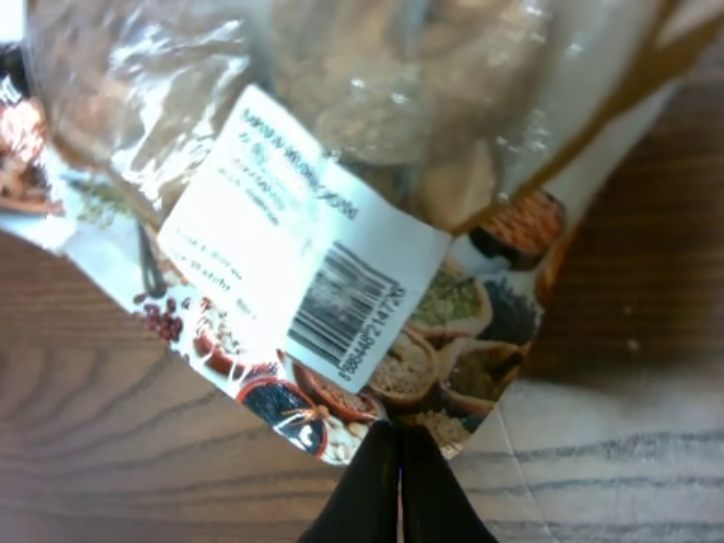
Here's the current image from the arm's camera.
Is distance camera to pixel [275, 118] smaller than 3 cm? (Y/N)
=> N.
Estimate the distance between the camera and the bag near [335, 151]. (in cm) No need to be exact.
=> That's 8 cm.
how far away is pixel [705, 408] from the camera in this shot
(in cm) No need to be exact.
=> Roughly 9 cm from the viewpoint.
Does the barcode near [344, 308] sit beyond the 7 cm mark from the camera? (Y/N)
=> Y.
Camera distance of pixel [103, 174]? (in cm) No need to be exact.
=> Close to 10 cm.
Estimate the distance that separates the bag near [335, 151] and pixel [275, 118]. (in cm) No need to be exact.
=> Somewhere around 1 cm.
Now find how far pixel [417, 258] is from pixel [281, 248]. (in cm) No need to be exact.
=> Best guess: 2 cm.
Depth to pixel [560, 427], please. (in cm) No need to be exact.
=> About 10 cm.
